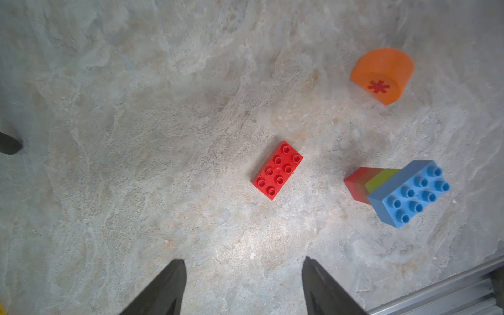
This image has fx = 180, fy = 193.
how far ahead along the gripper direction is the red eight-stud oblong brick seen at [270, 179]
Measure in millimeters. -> Roughly 118 millimeters.
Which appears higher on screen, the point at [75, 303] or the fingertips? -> In the image, the fingertips appear higher than the point at [75, 303].
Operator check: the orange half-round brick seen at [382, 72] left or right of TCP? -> Going by the photo, right.
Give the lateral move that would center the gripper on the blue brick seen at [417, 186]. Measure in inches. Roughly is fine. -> Roughly 6 inches right for the blue brick seen at [417, 186].
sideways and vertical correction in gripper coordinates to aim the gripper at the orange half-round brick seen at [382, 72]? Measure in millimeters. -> The alignment correction needed for the orange half-round brick seen at [382, 72] in the end effector's frame is 159 millimeters right and 86 millimeters up.
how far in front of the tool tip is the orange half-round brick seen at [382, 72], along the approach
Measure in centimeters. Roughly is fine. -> About 16 centimeters along the axis.
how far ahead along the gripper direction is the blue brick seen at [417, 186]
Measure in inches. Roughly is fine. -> About 3 inches along the axis.
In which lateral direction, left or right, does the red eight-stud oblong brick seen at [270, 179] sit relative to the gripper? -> right
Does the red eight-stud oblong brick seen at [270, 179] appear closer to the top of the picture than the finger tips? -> Yes.
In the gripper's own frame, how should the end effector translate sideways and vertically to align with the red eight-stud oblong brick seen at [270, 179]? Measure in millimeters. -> The in-plane displacement from the gripper axis to the red eight-stud oblong brick seen at [270, 179] amounts to 30 millimeters right and 21 millimeters down.
